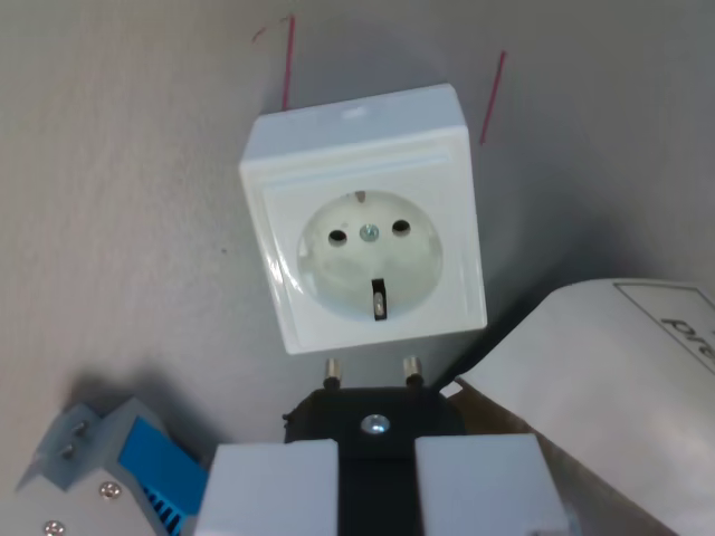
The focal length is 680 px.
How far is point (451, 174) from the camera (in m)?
0.175
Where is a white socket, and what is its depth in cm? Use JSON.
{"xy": [359, 187], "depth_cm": 17.5}
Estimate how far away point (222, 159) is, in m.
0.225
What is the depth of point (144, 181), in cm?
22.9
